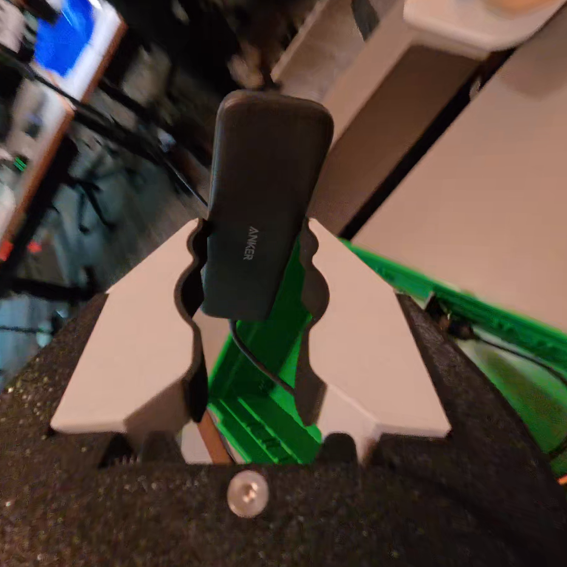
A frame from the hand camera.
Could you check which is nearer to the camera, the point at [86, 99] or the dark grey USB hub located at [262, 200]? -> dark grey USB hub located at [262, 200]
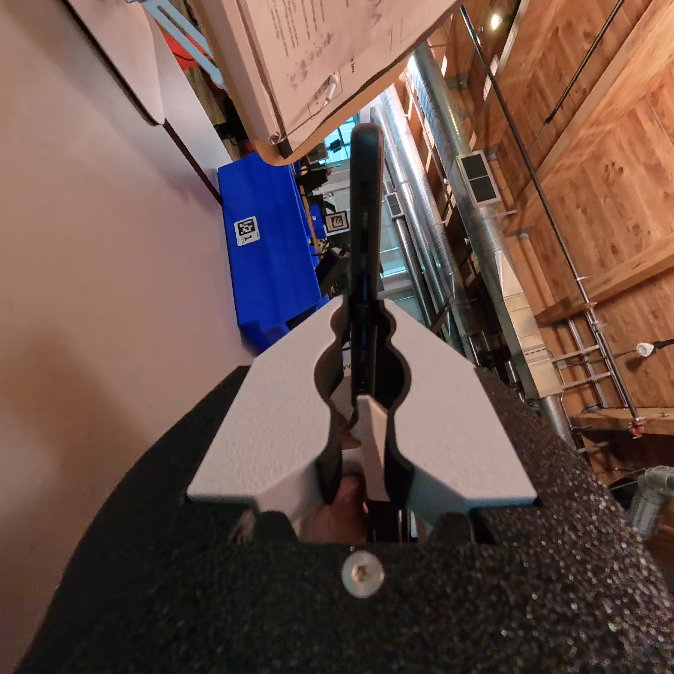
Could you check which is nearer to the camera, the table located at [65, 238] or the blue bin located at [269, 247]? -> table
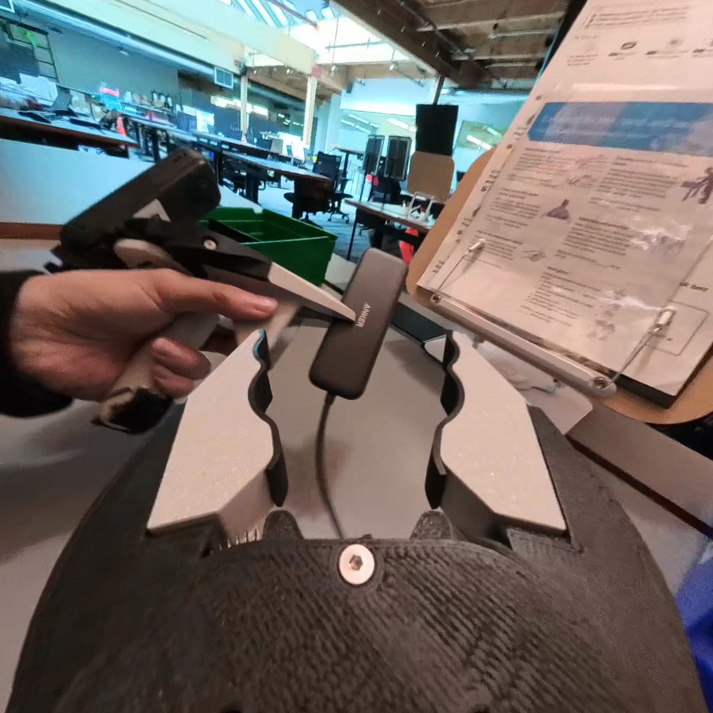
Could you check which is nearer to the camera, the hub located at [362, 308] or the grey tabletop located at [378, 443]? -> hub
